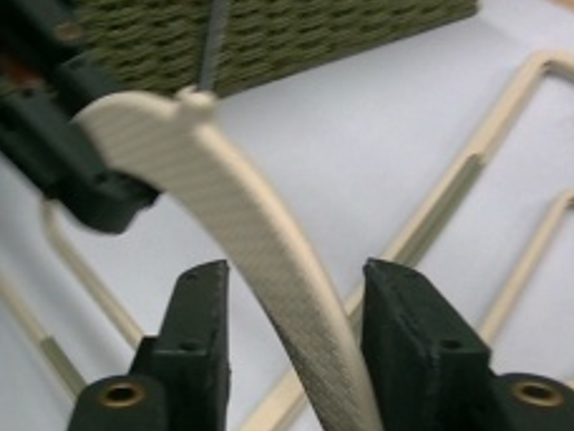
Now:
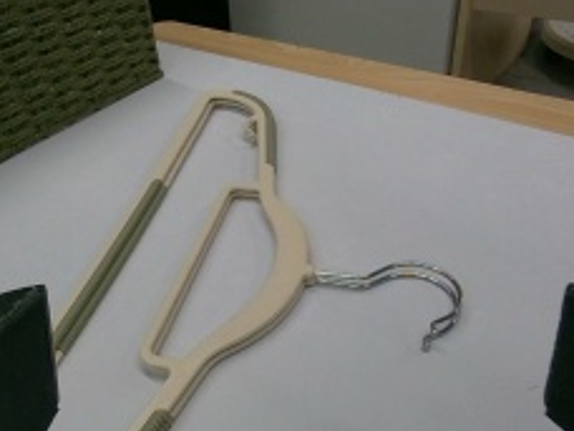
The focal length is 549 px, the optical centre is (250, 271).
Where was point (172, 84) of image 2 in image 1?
[488, 27]
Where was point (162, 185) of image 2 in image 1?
[478, 162]
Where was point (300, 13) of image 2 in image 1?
out of view
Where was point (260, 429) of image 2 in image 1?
out of view
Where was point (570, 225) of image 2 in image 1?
out of view
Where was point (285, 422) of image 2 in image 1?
out of view
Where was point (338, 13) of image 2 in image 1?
out of view
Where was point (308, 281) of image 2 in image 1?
out of view
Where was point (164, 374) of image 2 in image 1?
hidden
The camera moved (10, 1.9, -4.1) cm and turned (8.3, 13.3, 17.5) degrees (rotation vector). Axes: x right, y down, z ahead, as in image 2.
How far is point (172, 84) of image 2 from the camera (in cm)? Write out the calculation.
Same point in image 1: (488, 27)
Lens distortion: small
With the camera's turn undone = (488, 27) rotated by (-8.3, -13.3, -17.5) degrees = (279, 92)
Shift in x = 279 - 172 = 107 px
Pixels from centre = 279 - 250 = 29 px
Depth = (focal length * move right - pixels from centre * move ahead) / shift = (549 * 10 - 29 * (-4.1)) / 107 = (5490 - (-118.9)) / 107 = 5608.9 / 107 = 52.4 cm
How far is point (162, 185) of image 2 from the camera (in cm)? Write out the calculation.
Same point in image 1: (478, 162)
Lens distortion: small
With the camera's turn undone = (478, 162) rotated by (-8.3, -13.3, -17.5) degrees = (310, 206)
Shift in x = 310 - 162 = 148 px
Pixels from centre = 310 - 250 = 60 px
Depth = (focal length * move right - pixels from centre * move ahead) / shift = (549 * 10 - 60 * (-4.1)) / 148 = (5490 - (-246)) / 148 = 5736 / 148 = 38.8 cm
